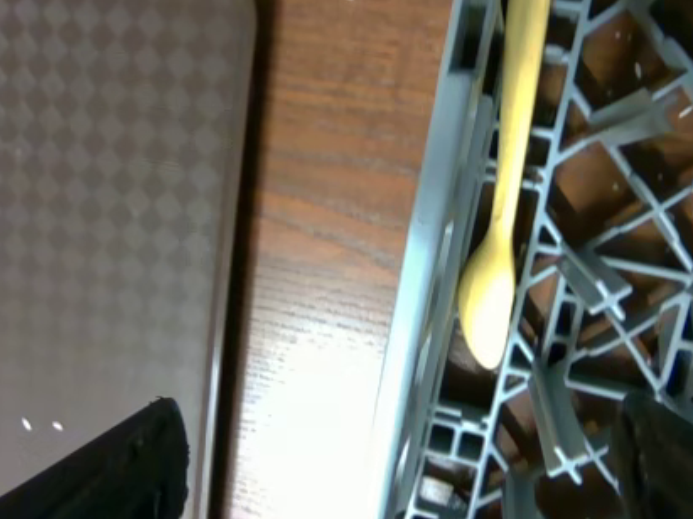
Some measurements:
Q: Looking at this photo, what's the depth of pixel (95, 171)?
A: 28.9 cm
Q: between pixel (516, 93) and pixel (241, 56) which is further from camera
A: pixel (241, 56)
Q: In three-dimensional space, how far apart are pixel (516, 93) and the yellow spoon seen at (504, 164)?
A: 2.8 cm
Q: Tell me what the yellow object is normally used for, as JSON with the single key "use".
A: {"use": "scooping, stirring or eating food"}
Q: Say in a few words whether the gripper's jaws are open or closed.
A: open, spread wide apart
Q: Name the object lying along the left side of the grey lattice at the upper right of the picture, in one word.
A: spoon
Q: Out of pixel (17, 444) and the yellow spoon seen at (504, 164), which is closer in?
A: the yellow spoon seen at (504, 164)
